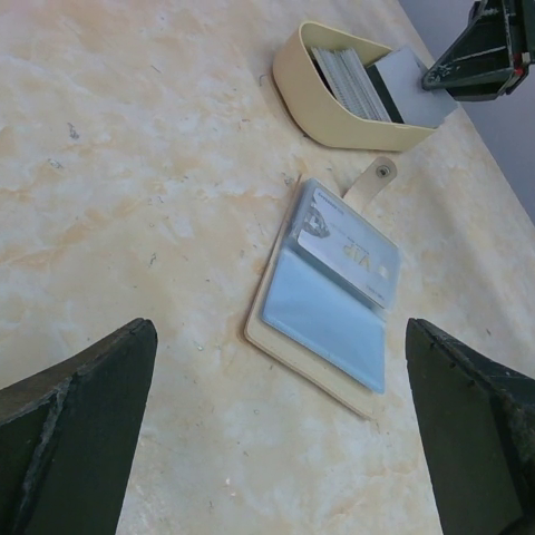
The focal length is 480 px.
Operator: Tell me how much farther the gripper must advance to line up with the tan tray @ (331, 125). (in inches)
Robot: ~9.9 inches
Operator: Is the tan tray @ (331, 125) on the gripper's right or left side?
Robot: right
